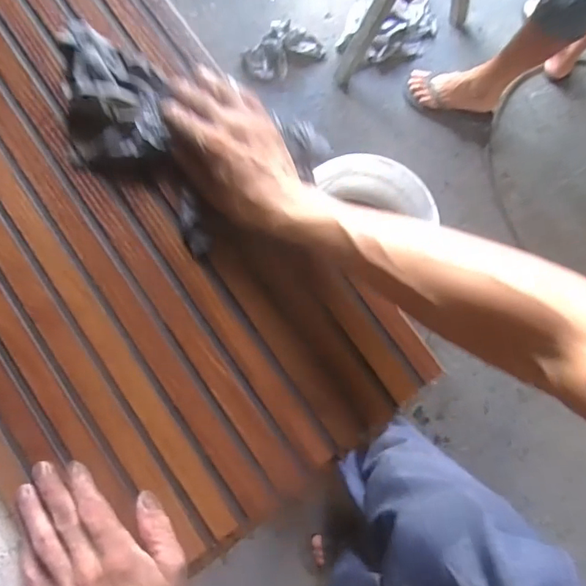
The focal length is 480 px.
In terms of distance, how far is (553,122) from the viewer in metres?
1.35

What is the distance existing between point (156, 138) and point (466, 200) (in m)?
1.08

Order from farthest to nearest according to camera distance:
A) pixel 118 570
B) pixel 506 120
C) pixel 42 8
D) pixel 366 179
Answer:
pixel 506 120
pixel 366 179
pixel 42 8
pixel 118 570

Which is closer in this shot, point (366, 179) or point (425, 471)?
point (425, 471)

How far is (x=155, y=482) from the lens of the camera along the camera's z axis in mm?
400

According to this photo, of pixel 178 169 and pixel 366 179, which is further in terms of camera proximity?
pixel 366 179

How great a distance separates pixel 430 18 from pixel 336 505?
1.32m

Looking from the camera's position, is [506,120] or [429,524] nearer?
[429,524]

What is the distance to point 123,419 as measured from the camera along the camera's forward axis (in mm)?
412

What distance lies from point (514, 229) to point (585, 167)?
0.31 metres

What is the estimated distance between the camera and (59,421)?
412mm

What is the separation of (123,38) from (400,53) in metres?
1.07

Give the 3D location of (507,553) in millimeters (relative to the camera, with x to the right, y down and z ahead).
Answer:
(214, 260, 478)

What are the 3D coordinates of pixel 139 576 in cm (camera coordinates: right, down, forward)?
(-11.5, 21.1, 35.8)

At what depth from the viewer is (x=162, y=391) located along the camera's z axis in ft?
1.37

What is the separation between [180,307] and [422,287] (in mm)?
217

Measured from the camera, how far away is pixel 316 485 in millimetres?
1118

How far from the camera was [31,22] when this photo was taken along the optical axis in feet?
1.54

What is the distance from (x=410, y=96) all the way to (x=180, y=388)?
3.823 ft

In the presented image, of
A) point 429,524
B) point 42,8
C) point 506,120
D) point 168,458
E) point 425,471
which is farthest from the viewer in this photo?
point 506,120

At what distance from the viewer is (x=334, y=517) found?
3.554 ft

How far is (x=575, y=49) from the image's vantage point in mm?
1255

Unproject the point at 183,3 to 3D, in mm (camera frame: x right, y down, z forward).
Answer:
(-316, -833, 1380)
